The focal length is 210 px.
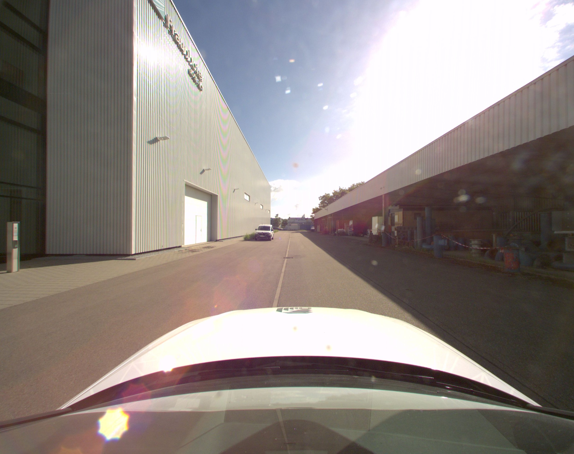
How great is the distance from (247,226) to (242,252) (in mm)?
22032

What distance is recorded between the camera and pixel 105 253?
31.4ft

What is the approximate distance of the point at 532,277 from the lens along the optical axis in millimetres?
5810

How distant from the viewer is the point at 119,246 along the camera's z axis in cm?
958

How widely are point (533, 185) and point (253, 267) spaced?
75.4ft

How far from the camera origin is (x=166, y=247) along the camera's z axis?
40.1 feet

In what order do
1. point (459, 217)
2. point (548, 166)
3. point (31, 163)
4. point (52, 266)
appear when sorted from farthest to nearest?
point (459, 217) → point (548, 166) → point (31, 163) → point (52, 266)

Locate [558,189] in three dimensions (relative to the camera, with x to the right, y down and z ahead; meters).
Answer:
(20.97, -2.77, 16.82)

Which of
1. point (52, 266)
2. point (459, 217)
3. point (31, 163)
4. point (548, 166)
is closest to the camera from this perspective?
point (52, 266)

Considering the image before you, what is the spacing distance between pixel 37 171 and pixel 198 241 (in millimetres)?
9793

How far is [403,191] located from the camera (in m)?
23.1

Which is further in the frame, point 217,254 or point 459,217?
point 459,217

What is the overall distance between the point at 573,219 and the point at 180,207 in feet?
56.6

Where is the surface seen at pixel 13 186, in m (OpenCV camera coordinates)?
(-12.54, -1.73, 9.69)

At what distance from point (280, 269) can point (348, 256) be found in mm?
4120

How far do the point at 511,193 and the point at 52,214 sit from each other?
3309 centimetres

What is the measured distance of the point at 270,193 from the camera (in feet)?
228

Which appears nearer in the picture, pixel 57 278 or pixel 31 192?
pixel 57 278

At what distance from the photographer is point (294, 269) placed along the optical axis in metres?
7.96

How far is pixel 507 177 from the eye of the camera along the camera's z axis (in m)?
15.5

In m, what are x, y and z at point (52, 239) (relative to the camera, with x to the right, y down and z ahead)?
(-10.67, 0.62, 9.60)

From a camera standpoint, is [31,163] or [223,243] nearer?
[31,163]

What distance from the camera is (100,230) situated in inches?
378
